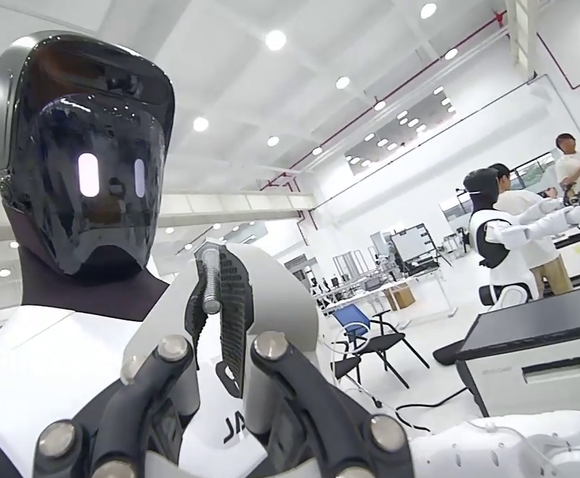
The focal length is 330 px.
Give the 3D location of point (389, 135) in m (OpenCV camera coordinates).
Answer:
(1.792, -1.932, 6.603)

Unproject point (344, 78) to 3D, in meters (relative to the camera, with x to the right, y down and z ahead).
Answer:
(0.793, -2.542, 5.511)

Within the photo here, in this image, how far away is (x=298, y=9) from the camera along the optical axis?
4037 mm

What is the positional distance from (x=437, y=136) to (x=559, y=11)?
2275mm

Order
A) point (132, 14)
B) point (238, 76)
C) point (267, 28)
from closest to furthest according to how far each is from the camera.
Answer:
point (132, 14) → point (267, 28) → point (238, 76)

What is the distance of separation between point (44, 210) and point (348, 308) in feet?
9.467

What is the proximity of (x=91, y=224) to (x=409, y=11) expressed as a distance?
18.867ft

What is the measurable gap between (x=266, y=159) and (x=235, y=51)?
258.1 cm

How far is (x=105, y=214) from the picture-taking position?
283 mm

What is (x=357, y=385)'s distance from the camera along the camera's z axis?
2.737 metres

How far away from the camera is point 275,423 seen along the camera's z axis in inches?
3.34

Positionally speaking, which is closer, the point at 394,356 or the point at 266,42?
the point at 394,356

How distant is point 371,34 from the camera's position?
193.80 inches

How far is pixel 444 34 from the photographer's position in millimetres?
5546

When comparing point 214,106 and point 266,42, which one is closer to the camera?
point 266,42

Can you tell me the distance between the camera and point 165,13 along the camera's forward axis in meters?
3.283

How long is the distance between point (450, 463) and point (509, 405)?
45.5 centimetres

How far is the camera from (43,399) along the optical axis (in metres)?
0.186

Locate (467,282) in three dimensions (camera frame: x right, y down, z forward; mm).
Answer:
(2349, 608, 4657)

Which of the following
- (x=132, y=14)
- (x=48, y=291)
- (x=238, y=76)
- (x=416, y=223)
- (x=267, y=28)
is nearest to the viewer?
(x=48, y=291)

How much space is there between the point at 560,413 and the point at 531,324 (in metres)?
0.488

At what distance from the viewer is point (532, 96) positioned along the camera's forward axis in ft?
17.753
